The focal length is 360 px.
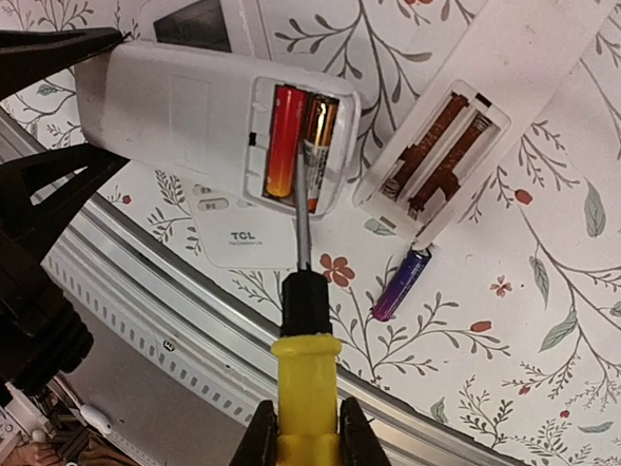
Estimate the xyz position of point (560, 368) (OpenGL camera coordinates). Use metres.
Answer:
(0.140, -0.076, -0.158)

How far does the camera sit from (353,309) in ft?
0.606

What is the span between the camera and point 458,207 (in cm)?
12.2

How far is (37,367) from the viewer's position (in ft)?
0.195

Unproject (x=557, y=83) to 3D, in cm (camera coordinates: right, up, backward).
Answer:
(8.0, 4.8, -9.0)

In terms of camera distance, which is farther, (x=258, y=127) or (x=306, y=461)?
(x=258, y=127)

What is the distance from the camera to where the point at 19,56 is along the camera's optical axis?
82mm

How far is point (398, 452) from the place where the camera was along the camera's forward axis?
23.5 cm

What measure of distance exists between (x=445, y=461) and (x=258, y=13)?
30.9 centimetres

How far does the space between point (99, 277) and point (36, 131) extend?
0.416 feet

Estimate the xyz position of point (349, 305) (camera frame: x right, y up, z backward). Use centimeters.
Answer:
(2.0, -3.7, -18.4)

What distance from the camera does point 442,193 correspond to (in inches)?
4.95

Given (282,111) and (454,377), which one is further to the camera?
(454,377)

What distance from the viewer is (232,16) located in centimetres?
12.1

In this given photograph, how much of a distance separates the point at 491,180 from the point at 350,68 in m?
0.072

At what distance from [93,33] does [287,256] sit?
0.139 metres

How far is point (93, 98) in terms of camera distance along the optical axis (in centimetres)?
13.3

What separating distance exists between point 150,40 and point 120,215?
0.400 feet

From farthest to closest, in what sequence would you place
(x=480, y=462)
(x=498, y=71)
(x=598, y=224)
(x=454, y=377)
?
(x=480, y=462)
(x=454, y=377)
(x=598, y=224)
(x=498, y=71)

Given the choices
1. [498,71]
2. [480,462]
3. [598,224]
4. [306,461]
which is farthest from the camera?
[480,462]

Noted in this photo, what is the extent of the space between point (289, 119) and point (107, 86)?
0.084m

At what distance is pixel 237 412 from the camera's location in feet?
0.896

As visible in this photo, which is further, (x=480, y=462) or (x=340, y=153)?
(x=480, y=462)
